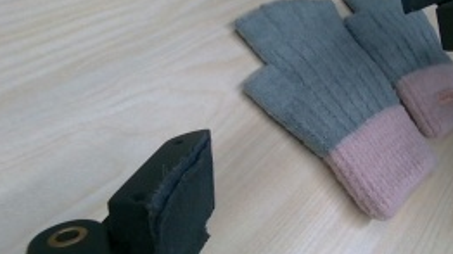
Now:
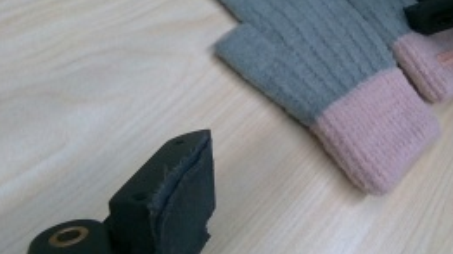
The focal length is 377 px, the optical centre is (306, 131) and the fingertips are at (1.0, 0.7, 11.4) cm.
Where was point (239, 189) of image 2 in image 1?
[263, 212]
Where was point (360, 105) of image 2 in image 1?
[368, 140]
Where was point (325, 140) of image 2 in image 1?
[337, 171]
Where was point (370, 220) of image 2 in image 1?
[374, 241]
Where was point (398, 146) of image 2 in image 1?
[400, 176]
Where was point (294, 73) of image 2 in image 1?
[311, 110]
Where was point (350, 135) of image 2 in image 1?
[358, 167]
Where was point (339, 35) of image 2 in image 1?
[350, 75]
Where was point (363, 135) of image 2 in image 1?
[370, 167]
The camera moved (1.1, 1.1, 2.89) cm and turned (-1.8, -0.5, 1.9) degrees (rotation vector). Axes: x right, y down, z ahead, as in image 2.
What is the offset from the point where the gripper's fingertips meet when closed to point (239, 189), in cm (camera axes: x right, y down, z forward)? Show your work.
Same point in image 1: (263, 212)
Lens distortion: small
Without the rotation = (263, 212) rotated by (1.8, 0.5, -1.9) degrees = (269, 201)
Disparity in x = 269 - 239 = 30 px
Pixels from centre = 269 - 306 = -37 px
Depth = (focal length * move right - pixels from centre * move ahead) / disparity = (377 * 1.1 - (-37) * 2.89) / 30 = (414.7 - (-106.93)) / 30 = 521.63 / 30 = 17.4 cm
Right of the camera = (x - centre x) * depth / focal length = (239 - 306) * 17.4 / 377 = -3.1 cm
Down from the camera = (y - centre y) * depth / focal length = (189 - 131) * 17.4 / 377 = 2.7 cm
From the fingertips = (right, down, depth) - fingertips = (-3.1, 2.7, 17.4) - (1.0, 0.7, 11.4) = (-4.1, 2.0, 6.0) cm
Between the fingers? no
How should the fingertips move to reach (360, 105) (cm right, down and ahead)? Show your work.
Same point in image 1: (368, 140)
Lens distortion: small
Without the rotation = (368, 140) rotated by (1.8, 0.5, -1.9) degrees = (371, 126)
Disparity in y = 126 - 105 = 21 px
Pixels from centre = 126 - 131 = -5 px
Depth = (focal length * move down - pixels from centre * move ahead) / disparity = (377 * 1.1 - (-5) * 2.89) / 21 = (414.7 - (-14.45)) / 21 = 429.15 / 21 = 20.4 cm
Right of the camera = (x - centre x) * depth / focal length = (360 - 306) * 20.4 / 377 = 2.9 cm
Down from the camera = (y - centre y) * depth / focal length = (105 - 131) * 20.4 / 377 = -1.4 cm
From the fingertips = (right, down, depth) - fingertips = (2.9, -1.4, 20.4) - (1.0, 0.7, 11.4) = (1.9, -2.1, 9.0) cm
Between the fingers? no
